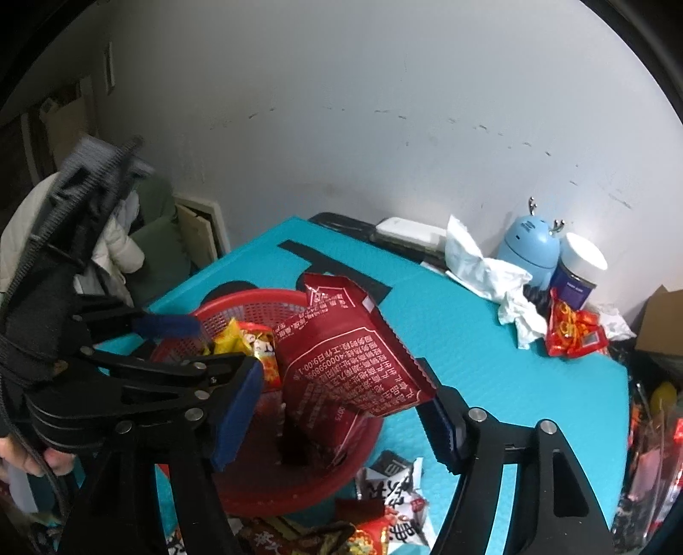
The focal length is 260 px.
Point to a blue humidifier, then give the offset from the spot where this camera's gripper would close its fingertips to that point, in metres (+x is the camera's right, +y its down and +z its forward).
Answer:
[529,248], offset (0.225, -0.087, 0.114)

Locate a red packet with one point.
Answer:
(572, 333)

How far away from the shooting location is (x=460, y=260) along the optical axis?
294 mm

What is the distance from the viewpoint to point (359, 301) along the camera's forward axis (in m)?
0.126

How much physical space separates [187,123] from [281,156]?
1.466ft

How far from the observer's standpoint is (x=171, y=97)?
570 mm

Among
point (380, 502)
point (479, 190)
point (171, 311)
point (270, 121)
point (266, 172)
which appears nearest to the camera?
point (380, 502)

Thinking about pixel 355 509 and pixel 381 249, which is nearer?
pixel 355 509

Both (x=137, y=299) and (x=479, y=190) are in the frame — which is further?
(x=137, y=299)

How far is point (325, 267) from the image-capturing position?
1.098 ft

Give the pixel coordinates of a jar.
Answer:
(576, 273)

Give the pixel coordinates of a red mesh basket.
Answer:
[239,299]

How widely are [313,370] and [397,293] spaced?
0.208m

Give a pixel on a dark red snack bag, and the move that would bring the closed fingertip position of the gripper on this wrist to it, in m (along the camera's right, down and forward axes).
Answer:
(346,363), offset (0.003, -0.007, -0.025)

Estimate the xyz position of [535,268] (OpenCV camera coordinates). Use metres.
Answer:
(0.237, -0.027, 0.245)

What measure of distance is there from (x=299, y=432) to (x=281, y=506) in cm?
5.2

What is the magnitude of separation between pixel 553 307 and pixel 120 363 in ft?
1.248

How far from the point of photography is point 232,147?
55.3 cm

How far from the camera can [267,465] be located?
161mm

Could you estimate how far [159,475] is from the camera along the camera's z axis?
142mm

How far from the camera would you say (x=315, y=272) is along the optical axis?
1.071 feet

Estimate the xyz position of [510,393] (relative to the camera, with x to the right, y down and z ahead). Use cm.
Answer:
(16.4, 9.6, 19.4)
